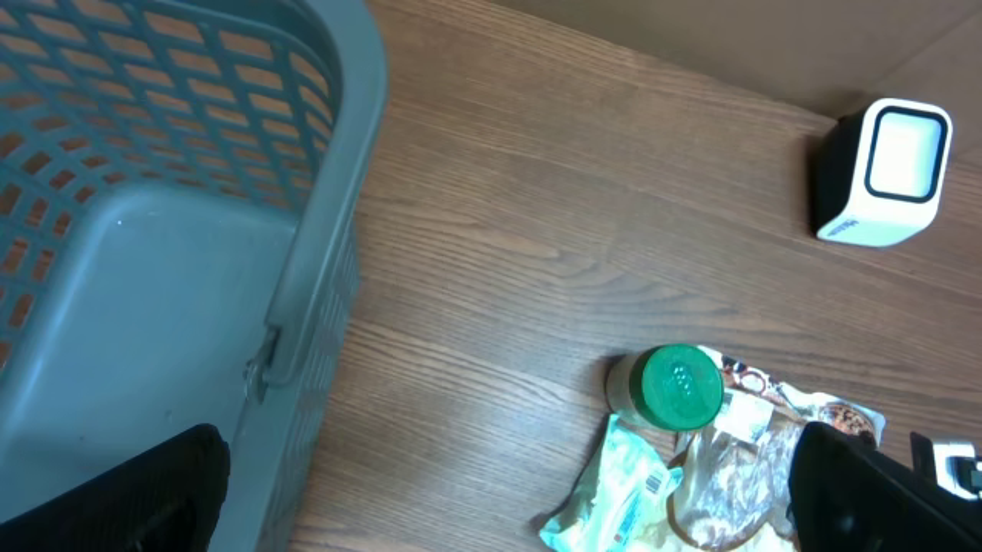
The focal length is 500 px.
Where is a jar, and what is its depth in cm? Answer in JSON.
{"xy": [663, 381], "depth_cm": 37.3}
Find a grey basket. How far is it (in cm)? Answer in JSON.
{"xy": [192, 108], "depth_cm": 29.9}
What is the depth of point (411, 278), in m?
0.46
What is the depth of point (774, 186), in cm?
52.6
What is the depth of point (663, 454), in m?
0.45
